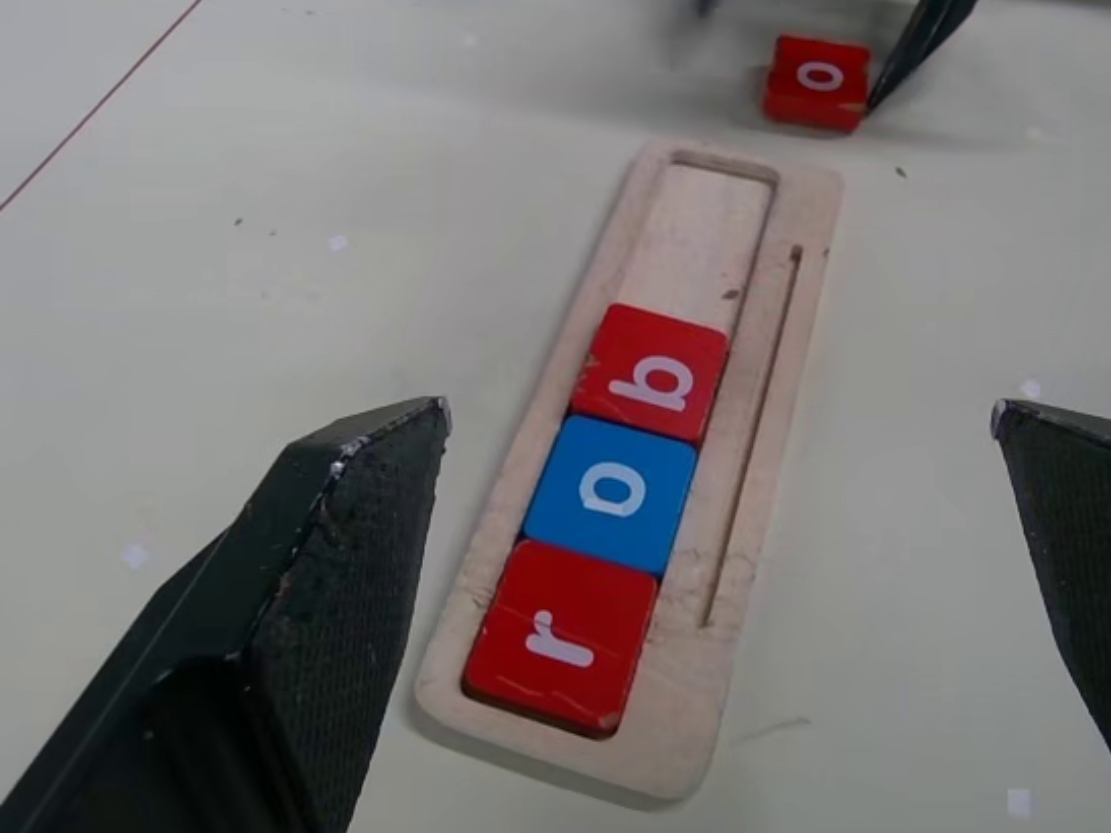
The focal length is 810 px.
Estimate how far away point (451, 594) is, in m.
0.17
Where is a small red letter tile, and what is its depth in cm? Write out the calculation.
Location: (557, 649)
Opposite edges: (535, 716), (588, 558)
Span in the image = √((588 - 535)² + (716 - 558)²) = 167 px
Actual span ≈ 3.2 cm
Distance from the camera = focal length · actual span / span in the image = 810 · 3.2 / 167 = 15.5 cm
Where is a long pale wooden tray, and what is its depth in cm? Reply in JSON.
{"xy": [715, 238], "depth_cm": 22.0}
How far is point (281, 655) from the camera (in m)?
0.06
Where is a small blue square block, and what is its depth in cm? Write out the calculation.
Location: (616, 482)
Opposite edges: (542, 472), (681, 512)
Span in the image = √((681 - 542)² + (512 - 472)²) = 145 px
Actual span ≈ 3.2 cm
Distance from the camera = focal length · actual span / span in the image = 810 · 3.2 / 145 = 17.9 cm
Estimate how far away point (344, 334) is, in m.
0.20
